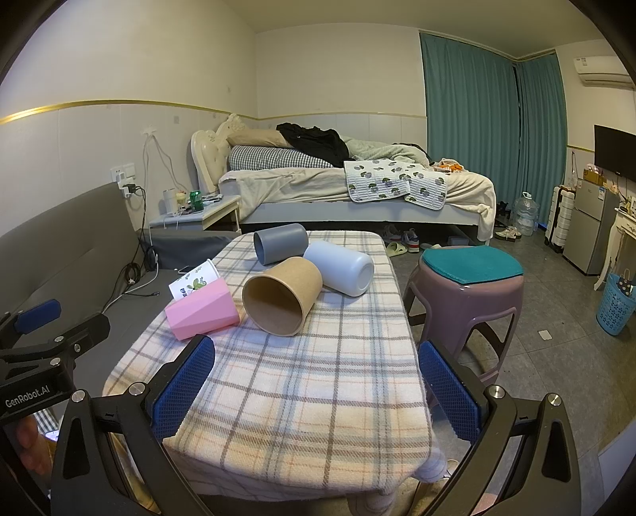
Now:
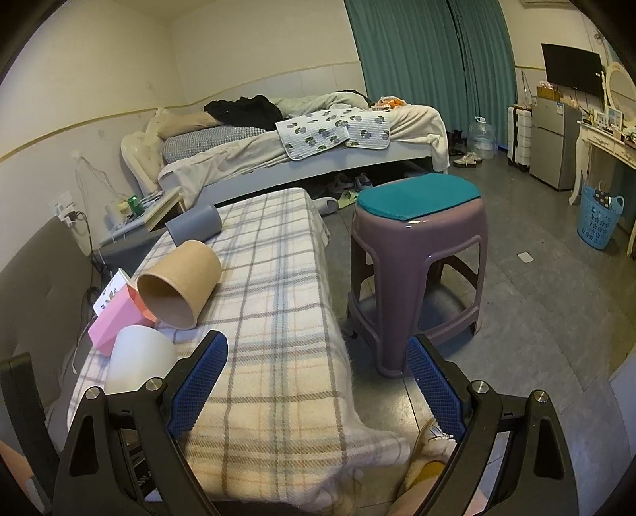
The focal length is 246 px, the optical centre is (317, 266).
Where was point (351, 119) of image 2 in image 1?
[414, 175]
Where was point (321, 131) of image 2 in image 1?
[385, 180]
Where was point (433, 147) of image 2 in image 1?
[481, 216]
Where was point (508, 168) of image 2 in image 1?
[544, 247]
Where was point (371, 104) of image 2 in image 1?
[431, 163]
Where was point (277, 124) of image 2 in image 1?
[345, 163]
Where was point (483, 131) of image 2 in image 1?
[528, 207]
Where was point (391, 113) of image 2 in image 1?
[450, 177]
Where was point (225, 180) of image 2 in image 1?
[284, 202]
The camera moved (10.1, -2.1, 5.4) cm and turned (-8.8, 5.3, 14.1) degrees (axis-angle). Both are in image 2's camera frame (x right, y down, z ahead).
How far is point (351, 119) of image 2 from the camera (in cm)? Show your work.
Same point in image 1: (414, 175)
Lens distortion: too large to triangulate
Depth ≈ 126.5 cm
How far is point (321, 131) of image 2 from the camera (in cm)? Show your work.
Same point in image 1: (385, 180)
Lens distortion: too large to triangulate
Depth ≈ 128.0 cm
